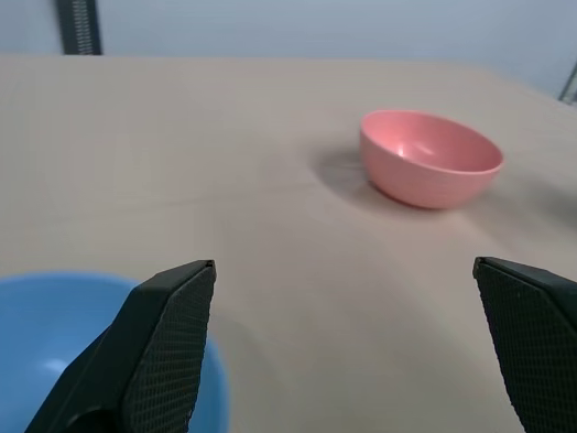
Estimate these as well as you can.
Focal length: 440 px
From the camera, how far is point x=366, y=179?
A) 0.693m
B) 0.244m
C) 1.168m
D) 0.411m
D
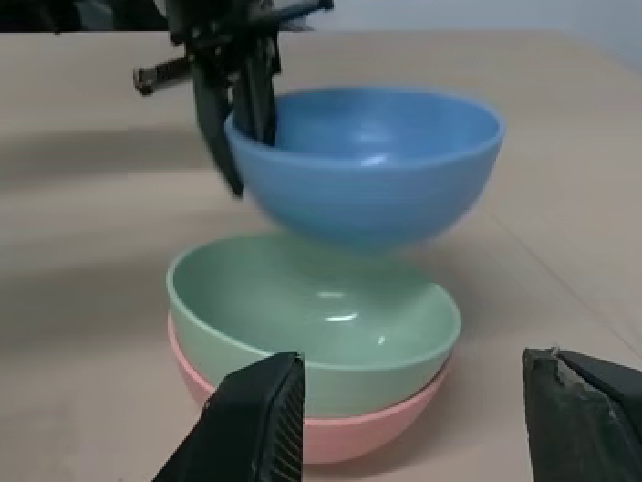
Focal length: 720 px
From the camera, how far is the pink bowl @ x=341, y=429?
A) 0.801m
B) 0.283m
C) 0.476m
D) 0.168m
B
